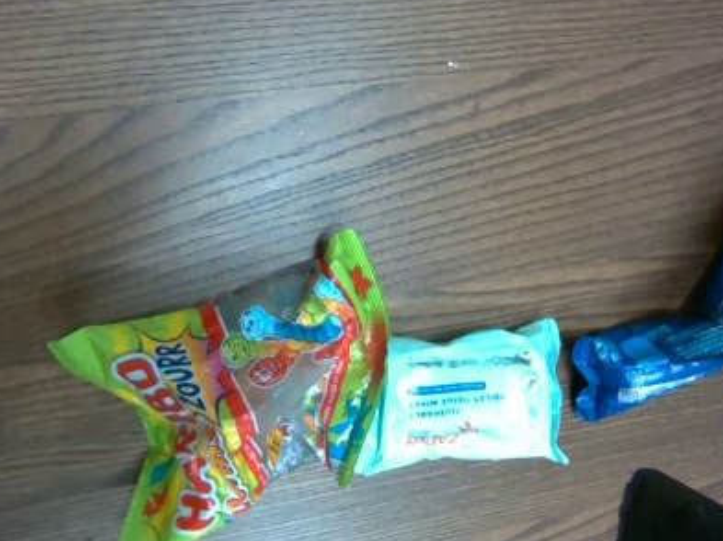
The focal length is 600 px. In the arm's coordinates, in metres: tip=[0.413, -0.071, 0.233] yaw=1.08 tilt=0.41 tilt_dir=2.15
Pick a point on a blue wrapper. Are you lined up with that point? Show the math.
Blue wrapper: pixel (648, 356)
Where the gripper would land: (212, 317)
Error right in the picture ≈ 0.253 m
Error up in the picture ≈ -0.028 m
Picture right, in the arm's axes = (cos(yaw), sin(yaw)) = (cos(1.08), sin(1.08)) = (0.471, 0.882)
Picture up, in the arm's axes = (-sin(yaw), cos(yaw)) = (-0.882, 0.471)
Move = error right · picture right + error up · picture up = 0.253 · (0.471, 0.882) + (-0.028) · (-0.882, 0.471) = (0.144, 0.210) m
New position = tip + move = (0.413, -0.071) + (0.144, 0.210) = (0.557, 0.139) m
Distance to move = √(0.144² + 0.210²) = 0.255 m
Lined up (within 0.02 m)? 0.255 ≥ 0.02, so no
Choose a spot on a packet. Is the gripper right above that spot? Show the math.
Packet: pixel (471, 402)
Where the gripper would land: (212, 317)
Error right in the picture ≈ 0.144 m
Error up in the picture ≈ -0.051 m
Picture right, in the arm's axes = (cos(yaw), sin(yaw)) = (cos(1.08), sin(1.08)) = (0.471, 0.882)
Picture up, in the arm's axes = (-sin(yaw), cos(yaw)) = (-0.882, 0.471)
Move = error right · picture right + error up · picture up = 0.144 · (0.471, 0.882) + (-0.051) · (-0.882, 0.471) = (0.113, 0.103) m
New position = tip + move = (0.413, -0.071) + (0.113, 0.103) = (0.526, 0.032) m
Distance to move = √(0.113² + 0.103²) = 0.153 m
Lined up (within 0.02 m)? 0.153 ≥ 0.02, so no
